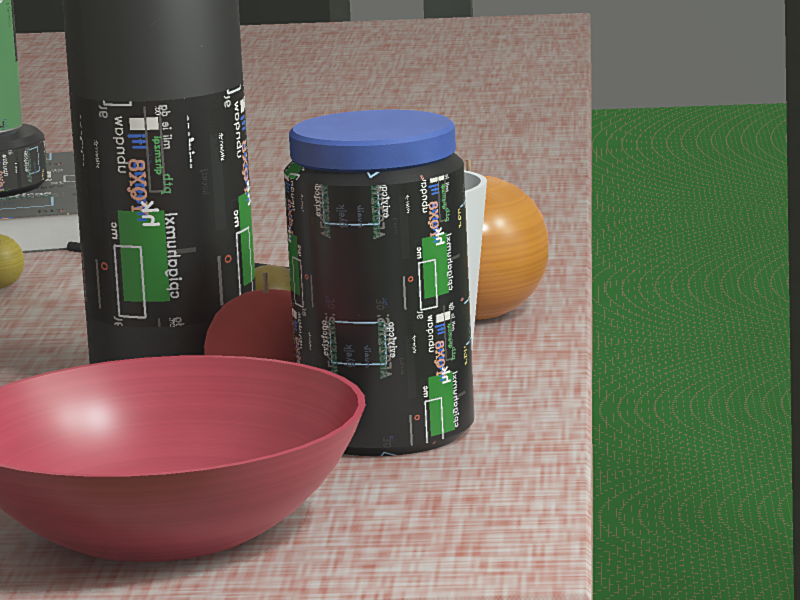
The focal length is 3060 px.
Give the depth of the bowl at pixel (169,436) relative to the camera. Measure in m. Just the number.

1.41

How far away does pixel (183,468) sit from the point where this was shot in m? Just the number.

1.40

How far into the scene is the jar at pixel (383,271), counting from the camera in m? Just the number.

1.41

what depth is pixel (416,96) at
Measure in m. Just the number.

2.33

Depth reading at pixel (399,188) in m? Just the number.

1.40

